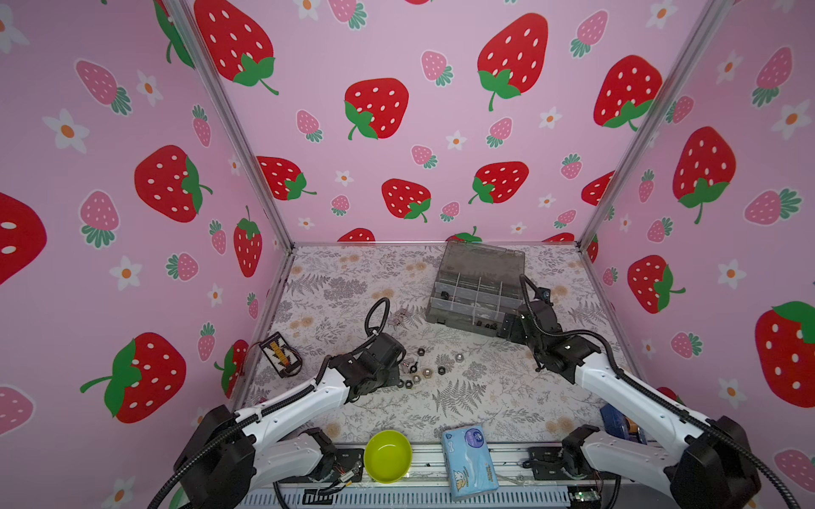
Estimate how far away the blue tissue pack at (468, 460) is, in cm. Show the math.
Edge pixels: (445, 466), (490, 455)
Physical size: about 10.6 cm
Size in pixels = sqrt((490 - 445)^2 + (466 - 455)^2) = 46 px
Focal length: about 310 px
Distance from the camera = focal length * physical size / size in pixels = 310 * 10.6 / 46 = 71.4 cm
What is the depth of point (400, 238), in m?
1.242
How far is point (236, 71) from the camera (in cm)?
79.9
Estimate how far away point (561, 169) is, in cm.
103.2
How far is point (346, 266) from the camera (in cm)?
116.5
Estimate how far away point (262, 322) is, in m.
1.063
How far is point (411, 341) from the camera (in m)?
0.970
